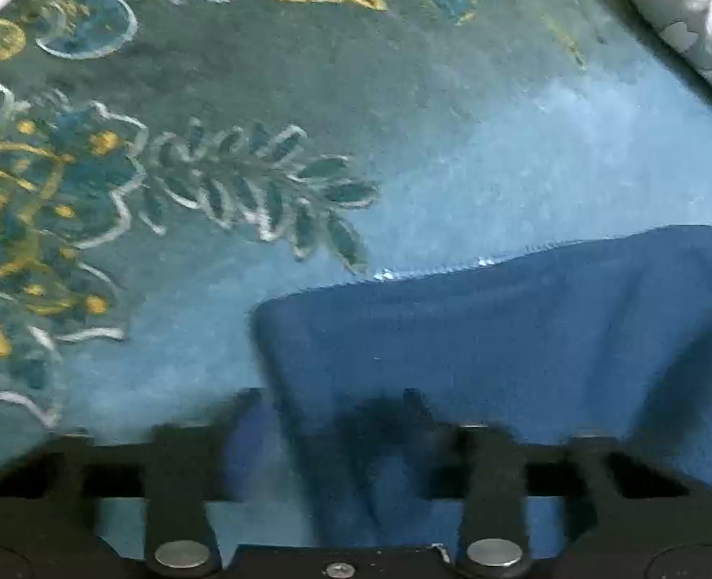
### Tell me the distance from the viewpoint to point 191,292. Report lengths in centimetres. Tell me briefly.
In this image, the depth of point 191,292 is roughly 18.4 cm.

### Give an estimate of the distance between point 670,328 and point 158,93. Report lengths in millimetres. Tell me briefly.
The estimated distance from point 158,93 to point 670,328 is 251 mm.

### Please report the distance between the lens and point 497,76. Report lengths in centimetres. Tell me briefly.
The z-distance from the camera to point 497,76 is 27.9 cm.

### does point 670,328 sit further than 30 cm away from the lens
no

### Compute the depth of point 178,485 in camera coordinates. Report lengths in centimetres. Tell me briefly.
From where the picture was taken, point 178,485 is about 7.7 cm away.

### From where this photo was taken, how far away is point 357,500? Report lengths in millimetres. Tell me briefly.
The estimated depth of point 357,500 from the camera is 160 mm.

